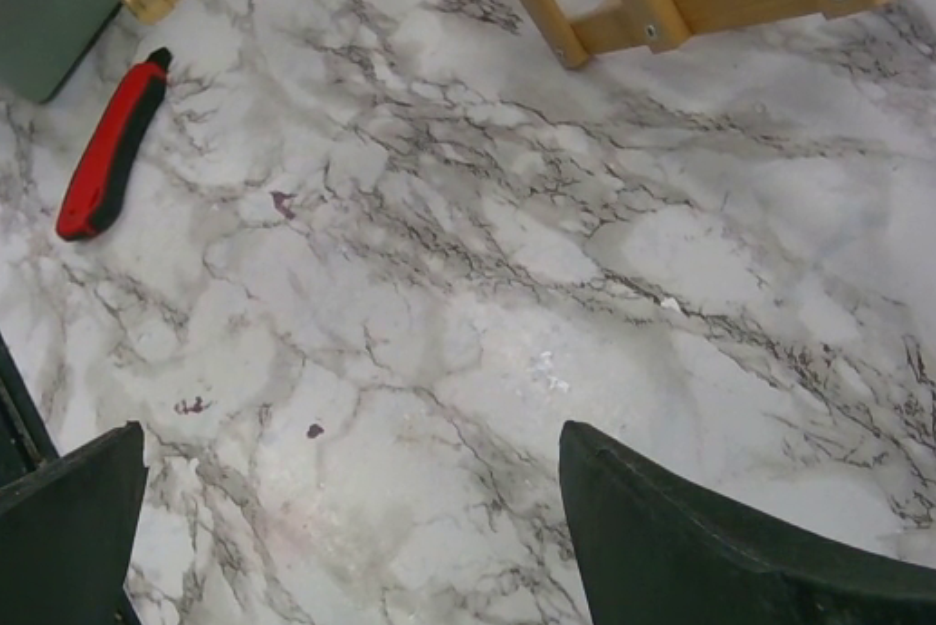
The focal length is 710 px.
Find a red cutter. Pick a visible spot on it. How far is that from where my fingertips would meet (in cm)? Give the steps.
Where the fingertips would meet: at (348, 442), depth: about 14.9 cm
Red cutter: at (95, 198), depth: about 47.6 cm
Forward = object depth - fingertip depth = 47.6 - 14.9 = 32.7 cm
Right of the fingertips: about -18.4 cm
Down from the fingertips: about -12.1 cm
Total distance = sqrt(forward^2 + right^2 + down^2) = sqrt(32.7^2 + (-18.4)^2 + (-12.1)^2) = 39.4 cm
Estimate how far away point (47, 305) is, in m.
0.487
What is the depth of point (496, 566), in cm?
32.2
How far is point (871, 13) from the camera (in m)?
0.338
